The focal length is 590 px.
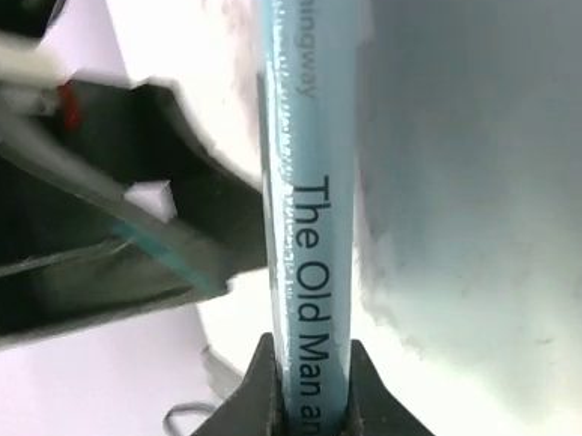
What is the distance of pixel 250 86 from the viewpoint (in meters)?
0.328

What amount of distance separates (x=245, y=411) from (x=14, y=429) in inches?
29.11

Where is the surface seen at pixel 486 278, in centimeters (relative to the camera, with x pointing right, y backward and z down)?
(6.0, -17.6, 1.9)

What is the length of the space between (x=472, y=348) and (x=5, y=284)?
154 mm

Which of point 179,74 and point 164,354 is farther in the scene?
point 164,354

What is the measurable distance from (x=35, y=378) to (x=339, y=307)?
2.435 ft

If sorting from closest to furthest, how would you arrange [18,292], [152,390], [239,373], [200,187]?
[18,292], [200,187], [239,373], [152,390]

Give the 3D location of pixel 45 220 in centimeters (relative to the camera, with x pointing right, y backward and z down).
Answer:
(-7.8, -19.3, 0.1)

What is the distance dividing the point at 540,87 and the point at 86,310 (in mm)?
147

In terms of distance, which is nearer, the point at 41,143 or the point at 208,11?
the point at 41,143

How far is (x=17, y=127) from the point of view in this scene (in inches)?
7.62

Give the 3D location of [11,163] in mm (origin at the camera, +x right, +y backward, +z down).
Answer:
(-90, -196, -17)

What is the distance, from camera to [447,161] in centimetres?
18.0

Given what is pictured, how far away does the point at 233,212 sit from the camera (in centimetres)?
27.5

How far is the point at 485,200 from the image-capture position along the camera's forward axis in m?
0.168

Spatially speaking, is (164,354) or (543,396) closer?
(543,396)

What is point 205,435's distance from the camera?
0.085 metres

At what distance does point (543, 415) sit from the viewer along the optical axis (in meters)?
0.165

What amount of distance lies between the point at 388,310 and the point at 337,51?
181 mm

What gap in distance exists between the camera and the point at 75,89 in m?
0.258

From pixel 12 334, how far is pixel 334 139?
151mm

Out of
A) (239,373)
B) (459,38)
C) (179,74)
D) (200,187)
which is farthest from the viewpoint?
(239,373)

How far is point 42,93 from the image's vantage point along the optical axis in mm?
246
